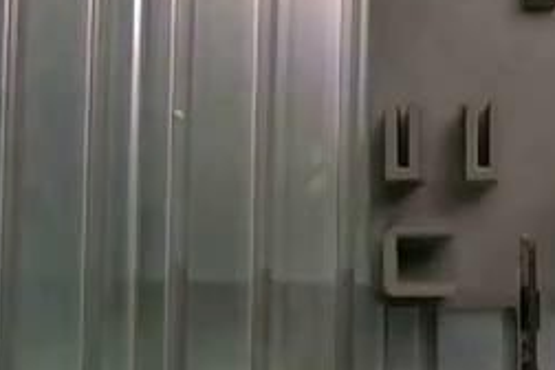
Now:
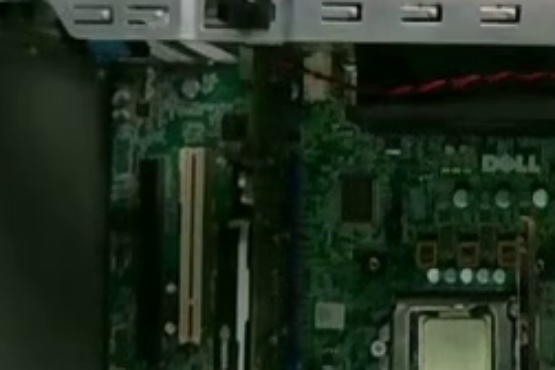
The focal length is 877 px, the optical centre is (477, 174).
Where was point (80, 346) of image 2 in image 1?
out of view
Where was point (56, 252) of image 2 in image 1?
out of view
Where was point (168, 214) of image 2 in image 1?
out of view
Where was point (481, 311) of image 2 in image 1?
out of view
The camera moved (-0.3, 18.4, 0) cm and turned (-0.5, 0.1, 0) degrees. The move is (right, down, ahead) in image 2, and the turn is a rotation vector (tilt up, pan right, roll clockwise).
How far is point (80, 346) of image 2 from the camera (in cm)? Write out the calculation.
Same point in image 1: out of view, so can't triangulate
Depth by eye: about 36.3 cm
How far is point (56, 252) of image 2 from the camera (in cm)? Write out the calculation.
Same point in image 1: out of view, so can't triangulate
Depth by eye: about 32.9 cm
